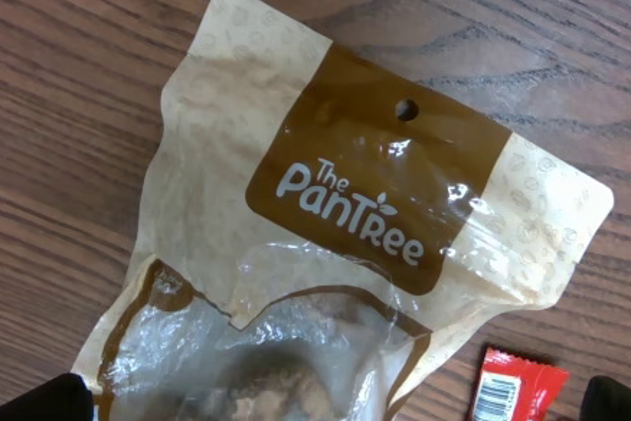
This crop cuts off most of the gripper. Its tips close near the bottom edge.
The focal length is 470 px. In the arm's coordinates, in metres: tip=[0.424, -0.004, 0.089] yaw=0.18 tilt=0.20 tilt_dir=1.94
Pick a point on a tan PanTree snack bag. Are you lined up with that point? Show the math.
Tan PanTree snack bag: pixel (362, 221)
Spot straight below the gripper: (334, 284)
Gap right in the picture ~ 0.008 m
Gap up in the picture ~ 0.022 m
Picture right, in the arm's axes = (cos(yaw), sin(yaw)) = (cos(0.18), sin(0.18)) = (0.984, 0.179)
Picture up, in the arm's axes = (-sin(yaw), cos(yaw)) = (-0.179, 0.984)
Move = gap right * picture right + gap up * picture up = 0.008 * (0.984, 0.179) + 0.022 * (-0.179, 0.984) = (0.004, 0.023) m
New position = tip + move = (0.424, -0.004) + (0.004, 0.023) = (0.428, 0.019) m
Distance to move = sqrt(0.004**2 + 0.023**2) = 0.023 m
Lined up (within 0.02 m)? 0.023 >= 0.02, so no
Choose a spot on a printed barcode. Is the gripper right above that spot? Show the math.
Printed barcode: pixel (499, 388)
Spot straight below the gripper: (334, 284)
Gap right in the picture ~ 0.067 m
Gap up in the picture ~ -0.051 m
Picture right, in the arm's axes = (cos(yaw), sin(yaw)) = (cos(0.18), sin(0.18)) = (0.984, 0.179)
Picture up, in the arm's axes = (-sin(yaw), cos(yaw)) = (-0.179, 0.984)
Move = gap right * picture right + gap up * picture up = 0.067 * (0.984, 0.179) + (-0.051) * (-0.179, 0.984) = (0.075, -0.038) m
New position = tip + move = (0.424, -0.004) + (0.075, -0.038) = (0.499, -0.042) m
Distance to move = sqrt(0.075**2 + (-0.038)**2) = 0.084 m
Lined up (within 0.02 m)? 0.084 >= 0.02, so no
